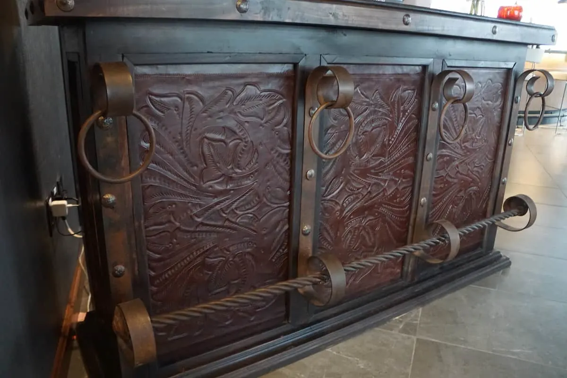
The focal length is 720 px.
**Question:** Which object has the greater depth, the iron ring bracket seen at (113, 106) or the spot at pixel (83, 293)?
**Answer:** the spot at pixel (83, 293)

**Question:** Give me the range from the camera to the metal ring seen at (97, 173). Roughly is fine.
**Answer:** 6 feet

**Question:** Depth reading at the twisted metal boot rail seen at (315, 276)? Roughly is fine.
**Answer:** 8 feet

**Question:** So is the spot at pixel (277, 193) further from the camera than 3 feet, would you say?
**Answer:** yes

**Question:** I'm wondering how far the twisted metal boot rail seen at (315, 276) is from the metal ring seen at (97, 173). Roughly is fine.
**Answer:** 3 feet

